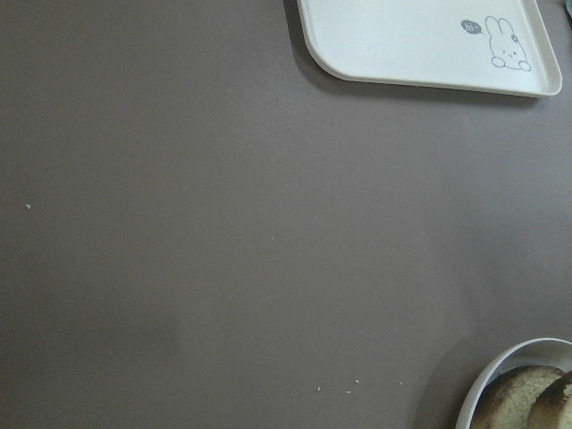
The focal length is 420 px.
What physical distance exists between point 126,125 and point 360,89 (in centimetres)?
18.6

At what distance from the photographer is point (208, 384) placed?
235 mm

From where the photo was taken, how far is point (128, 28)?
27.4 cm

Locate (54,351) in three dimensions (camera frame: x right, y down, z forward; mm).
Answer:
(-118, 68, 210)

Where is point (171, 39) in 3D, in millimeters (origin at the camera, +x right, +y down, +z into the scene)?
(-79, -121, 284)

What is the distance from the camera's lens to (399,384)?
28.2 cm

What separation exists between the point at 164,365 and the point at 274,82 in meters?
0.207

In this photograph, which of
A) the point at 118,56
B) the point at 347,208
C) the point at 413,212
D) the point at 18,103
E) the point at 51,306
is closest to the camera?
the point at 51,306

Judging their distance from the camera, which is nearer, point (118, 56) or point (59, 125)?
point (59, 125)

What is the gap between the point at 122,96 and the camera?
26.0 cm

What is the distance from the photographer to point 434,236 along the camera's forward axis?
329 mm

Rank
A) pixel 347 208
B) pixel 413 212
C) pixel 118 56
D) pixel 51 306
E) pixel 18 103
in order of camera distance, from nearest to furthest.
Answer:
pixel 51 306 → pixel 18 103 → pixel 118 56 → pixel 347 208 → pixel 413 212

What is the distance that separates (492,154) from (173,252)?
301 mm

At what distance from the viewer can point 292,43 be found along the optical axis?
0.325 metres

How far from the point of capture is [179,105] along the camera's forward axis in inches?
10.78

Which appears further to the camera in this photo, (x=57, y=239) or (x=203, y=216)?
(x=203, y=216)

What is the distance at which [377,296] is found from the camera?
29.4 centimetres

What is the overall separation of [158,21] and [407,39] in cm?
21.9

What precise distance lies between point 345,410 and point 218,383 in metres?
0.084

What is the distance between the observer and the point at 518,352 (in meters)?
0.305

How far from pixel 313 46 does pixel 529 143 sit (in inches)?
9.54

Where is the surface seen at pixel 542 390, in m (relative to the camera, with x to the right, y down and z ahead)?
(0.179, 0.121, 0.288)

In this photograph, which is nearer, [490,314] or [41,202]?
[41,202]
